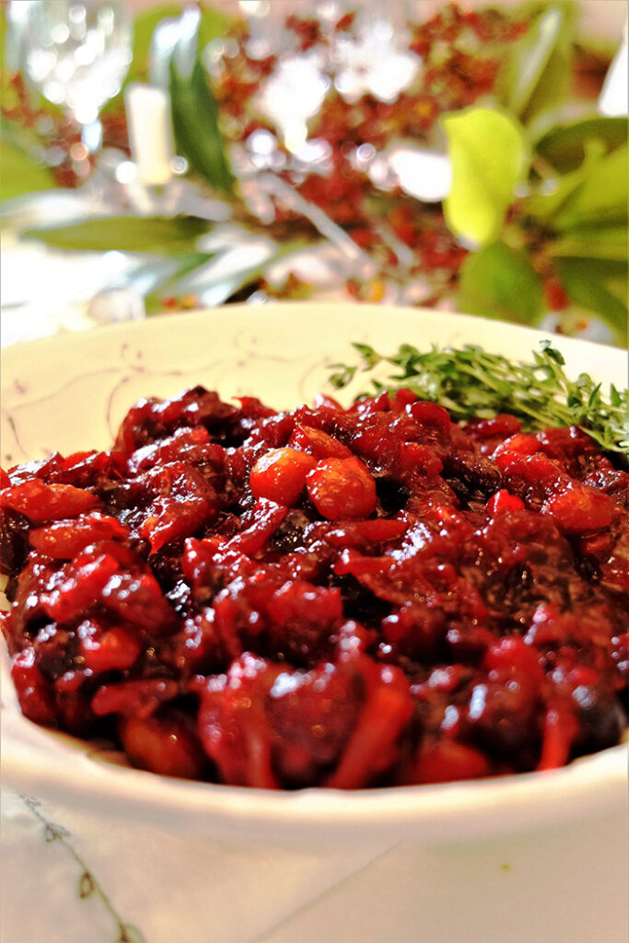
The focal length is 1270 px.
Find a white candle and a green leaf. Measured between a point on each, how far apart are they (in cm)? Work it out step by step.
White candle: at (150, 132), depth ~ 74.8 cm
Green leaf: at (125, 235), depth ~ 73.3 cm
Difference in the image plane ~ 6.5 cm
Depth difference = 74.8 - 73.3 = 1.5 cm
Distance = sqrt(difference in the image plane**2 + depth difference**2) = sqrt(6.5**2 + 1.5**2) = 6.7 cm
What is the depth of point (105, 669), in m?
0.422
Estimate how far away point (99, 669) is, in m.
0.422
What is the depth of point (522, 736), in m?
0.408
